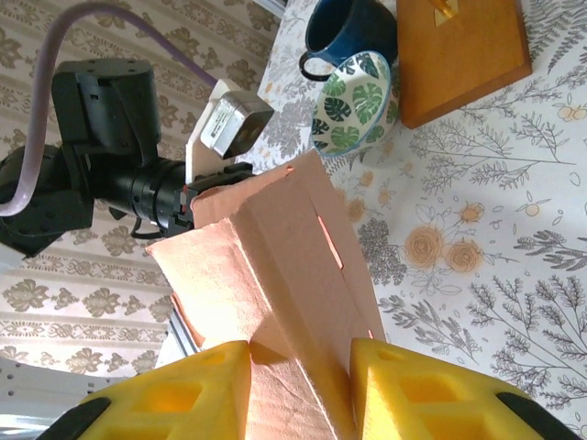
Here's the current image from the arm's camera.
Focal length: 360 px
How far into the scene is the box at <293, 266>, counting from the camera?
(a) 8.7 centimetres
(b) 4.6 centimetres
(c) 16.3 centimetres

a

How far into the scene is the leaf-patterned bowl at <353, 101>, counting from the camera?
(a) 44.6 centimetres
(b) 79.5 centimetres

a

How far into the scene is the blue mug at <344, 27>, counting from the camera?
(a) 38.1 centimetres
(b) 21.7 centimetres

a

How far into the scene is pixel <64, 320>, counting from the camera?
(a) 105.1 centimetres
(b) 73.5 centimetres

b

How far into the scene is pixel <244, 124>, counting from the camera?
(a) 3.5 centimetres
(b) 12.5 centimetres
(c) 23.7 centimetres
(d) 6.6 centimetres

c

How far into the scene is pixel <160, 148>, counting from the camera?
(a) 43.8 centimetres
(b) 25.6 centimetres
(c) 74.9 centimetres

c

